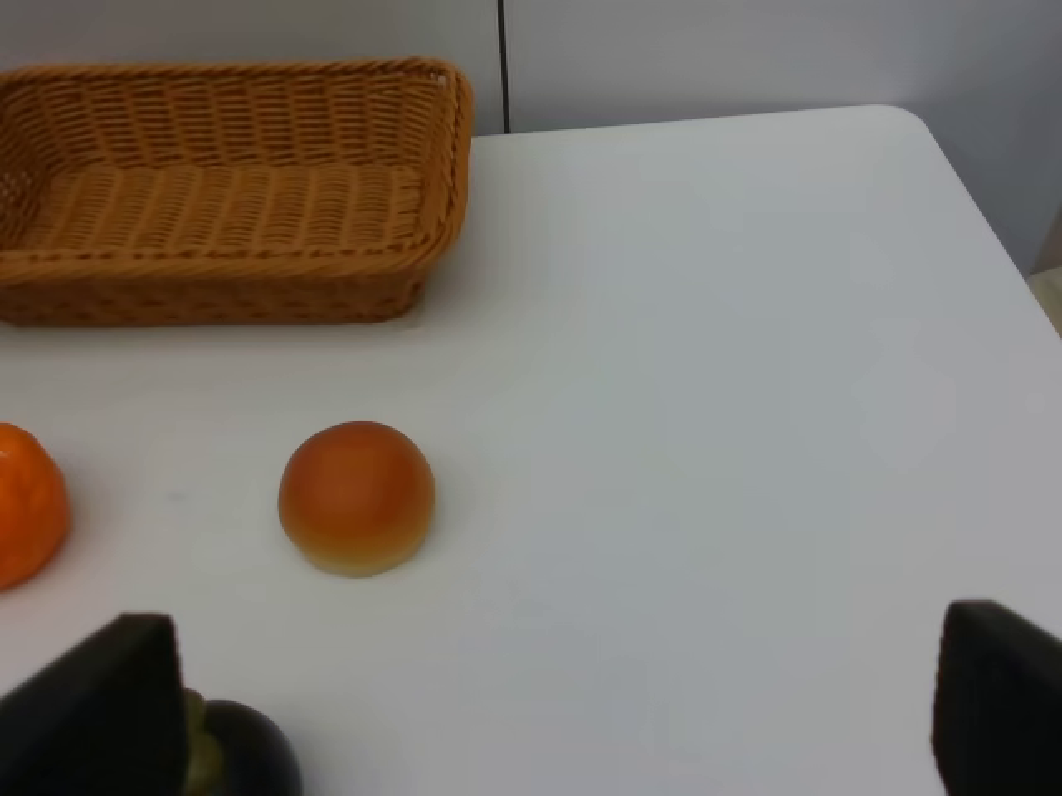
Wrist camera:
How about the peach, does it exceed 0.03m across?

Yes

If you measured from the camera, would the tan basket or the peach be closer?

peach

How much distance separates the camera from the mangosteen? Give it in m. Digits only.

0.339

